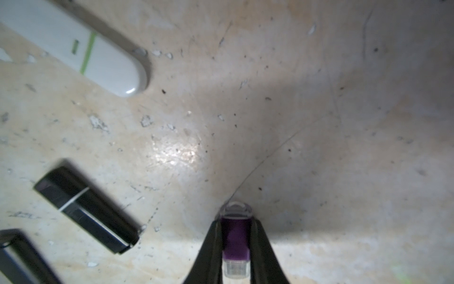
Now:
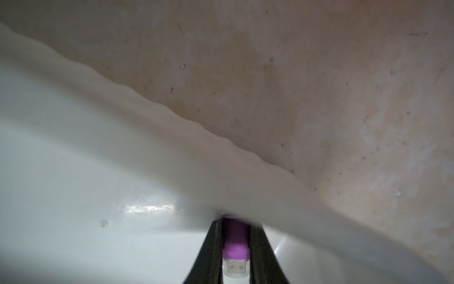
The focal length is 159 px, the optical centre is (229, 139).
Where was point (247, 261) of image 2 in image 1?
moved
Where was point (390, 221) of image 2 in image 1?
out of view
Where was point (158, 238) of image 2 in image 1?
out of view
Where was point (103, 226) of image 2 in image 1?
out of view
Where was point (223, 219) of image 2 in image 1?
on the gripper
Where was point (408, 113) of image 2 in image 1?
out of view
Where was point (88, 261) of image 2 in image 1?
out of view
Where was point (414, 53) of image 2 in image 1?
out of view
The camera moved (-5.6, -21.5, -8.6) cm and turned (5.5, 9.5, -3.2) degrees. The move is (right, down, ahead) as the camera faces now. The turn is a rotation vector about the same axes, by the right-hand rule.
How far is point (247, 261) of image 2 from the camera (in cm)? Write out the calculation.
Same point in image 1: it moved, so can't triangulate
Depth by eye ≈ 8.2 cm
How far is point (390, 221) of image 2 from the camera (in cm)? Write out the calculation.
Same point in image 1: out of view, so can't triangulate
Depth by eye ≈ 12.2 cm
